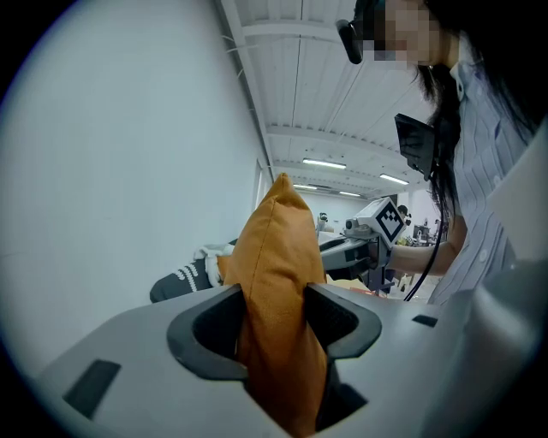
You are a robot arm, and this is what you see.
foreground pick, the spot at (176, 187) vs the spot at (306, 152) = spot at (176, 187)
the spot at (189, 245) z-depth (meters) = 0.88
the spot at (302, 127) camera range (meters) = 2.27
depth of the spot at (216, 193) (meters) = 1.23
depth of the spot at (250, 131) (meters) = 2.02
